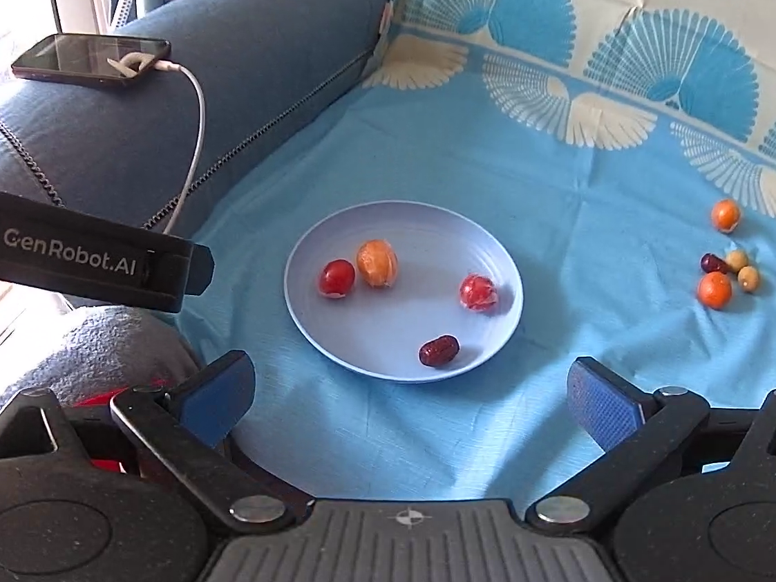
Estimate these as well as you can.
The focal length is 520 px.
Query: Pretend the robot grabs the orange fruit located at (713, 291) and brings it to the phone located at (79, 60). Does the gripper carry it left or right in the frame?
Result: left
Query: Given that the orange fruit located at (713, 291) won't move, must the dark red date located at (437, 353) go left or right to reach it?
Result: right
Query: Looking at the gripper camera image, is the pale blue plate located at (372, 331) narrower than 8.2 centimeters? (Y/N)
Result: N
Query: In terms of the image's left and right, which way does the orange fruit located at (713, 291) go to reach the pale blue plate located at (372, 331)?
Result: left
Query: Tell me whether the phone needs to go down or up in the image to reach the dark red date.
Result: down
